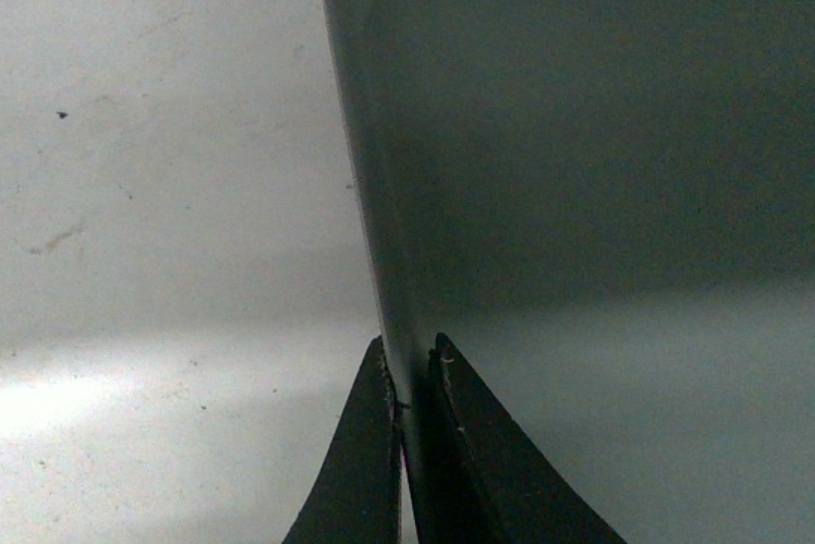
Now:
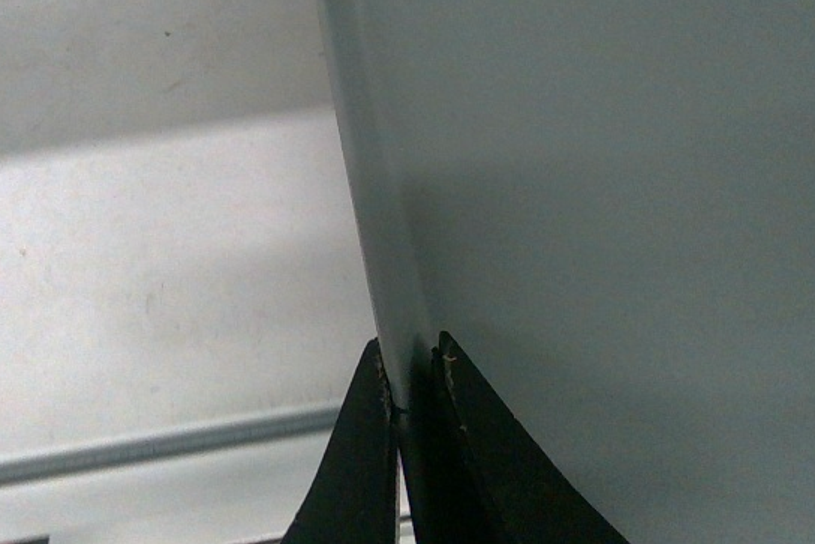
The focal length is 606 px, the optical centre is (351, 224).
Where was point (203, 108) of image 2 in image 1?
[108, 306]
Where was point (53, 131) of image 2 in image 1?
out of view
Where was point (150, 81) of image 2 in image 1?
[11, 224]
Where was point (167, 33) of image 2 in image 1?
[61, 113]
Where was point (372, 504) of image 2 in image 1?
on the gripper
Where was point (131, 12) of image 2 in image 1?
[2, 61]
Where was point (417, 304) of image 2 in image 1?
moved
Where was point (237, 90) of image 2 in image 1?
[184, 264]
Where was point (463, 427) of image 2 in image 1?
on the gripper
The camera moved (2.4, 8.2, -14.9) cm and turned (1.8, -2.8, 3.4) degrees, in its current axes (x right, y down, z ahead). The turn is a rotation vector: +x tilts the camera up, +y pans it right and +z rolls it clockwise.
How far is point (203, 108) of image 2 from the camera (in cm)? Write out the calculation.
In image 1: (108, 306)
Lens distortion: small
With the camera's turn undone = (108, 306) rotated by (-1.8, 2.8, -3.4) degrees = (146, 337)
Parallax in y = 337 - 108 = 229 px
Pixels from centre = 337 - 224 = 113 px
Depth = (focal length × move down - pixels from centre × move ahead) / parallax = (606 × 8.2 - 113 × (-14.9)) / 229 = (4969.2 - (-1683.7)) / 229 = 6652.9 / 229 = 29.1 cm
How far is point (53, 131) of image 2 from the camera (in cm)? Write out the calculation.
In image 1: out of view, so can't triangulate
Estimated depth ≈ 28.8 cm
